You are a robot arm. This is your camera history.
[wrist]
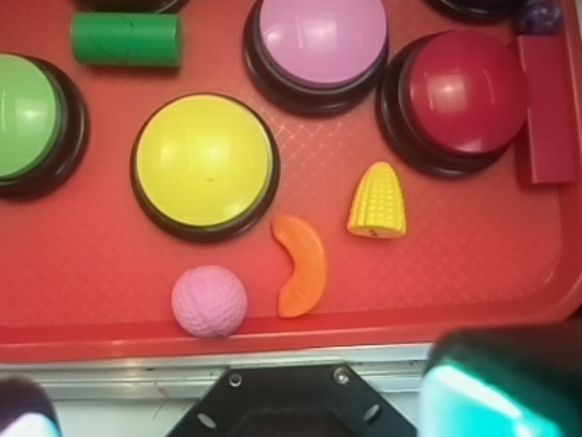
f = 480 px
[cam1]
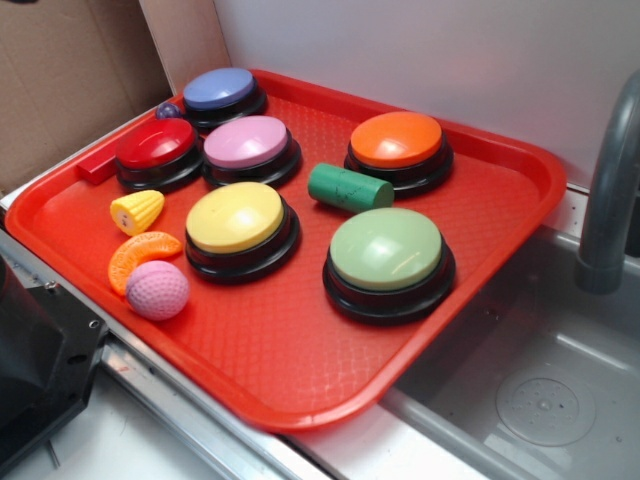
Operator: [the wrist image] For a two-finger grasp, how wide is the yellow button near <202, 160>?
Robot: 8.2 cm
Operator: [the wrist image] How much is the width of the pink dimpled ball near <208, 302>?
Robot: 4.2 cm
